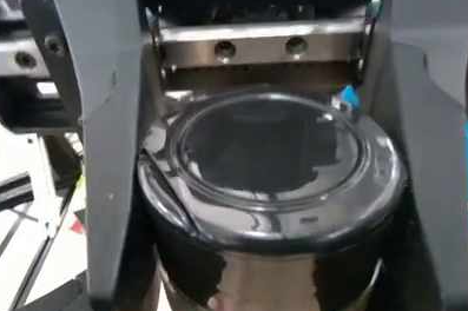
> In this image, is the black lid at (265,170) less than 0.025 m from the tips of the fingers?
No
